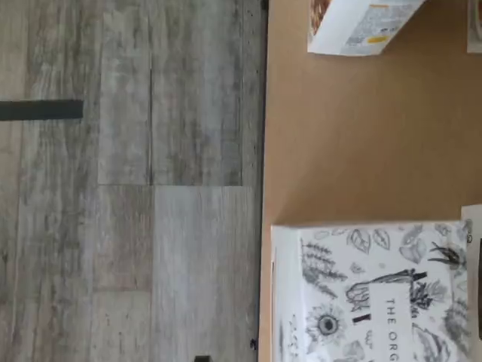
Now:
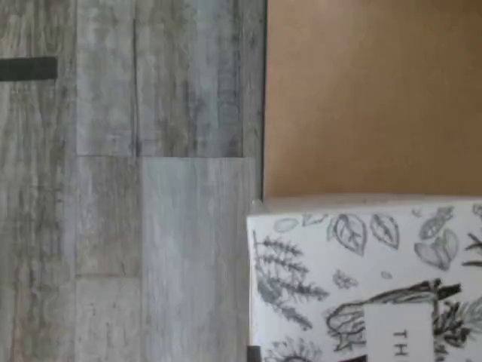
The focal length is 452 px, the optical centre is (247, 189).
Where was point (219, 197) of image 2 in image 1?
[221, 220]
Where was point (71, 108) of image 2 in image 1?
[94, 142]
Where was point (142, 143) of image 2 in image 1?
[155, 173]
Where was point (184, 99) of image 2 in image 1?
[192, 136]
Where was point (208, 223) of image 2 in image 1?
[212, 243]
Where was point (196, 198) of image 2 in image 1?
[201, 221]
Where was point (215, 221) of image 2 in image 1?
[218, 241]
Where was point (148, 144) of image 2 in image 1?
[160, 174]
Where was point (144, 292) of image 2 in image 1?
[154, 304]
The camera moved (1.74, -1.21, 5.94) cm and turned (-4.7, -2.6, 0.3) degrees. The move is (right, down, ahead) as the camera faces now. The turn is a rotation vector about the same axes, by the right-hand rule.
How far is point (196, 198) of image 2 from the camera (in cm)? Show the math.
Same point in image 1: (201, 221)
Lens distortion: small
Without the rotation = (201, 221) rotated by (4.7, 2.6, -0.3) degrees = (222, 184)
Parallax in x = 222 − 196 = 26 px
Pixels from centre = 222 − 247 = -25 px
Depth = (focal length × move right − pixels from centre × move ahead) / parallax = (452 × 1.74 − (-25) × 5.94) / 26 = (786.48 − (-148.5)) / 26 = 934.98 / 26 = 36.0 cm
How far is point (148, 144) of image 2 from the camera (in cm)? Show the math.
Same point in image 1: (160, 174)
Lens distortion: small
Without the rotation = (160, 174) rotated by (4.7, 2.6, -0.3) degrees = (180, 137)
Parallax in x = 180 − 148 = 32 px
Pixels from centre = 180 − 247 = -67 px
Depth = (focal length × move right − pixels from centre × move ahead) / parallax = (452 × 1.74 − (-67) × 5.94) / 32 = (786.48 − (-397.98)) / 32 = 1184.46 / 32 = 37.0 cm
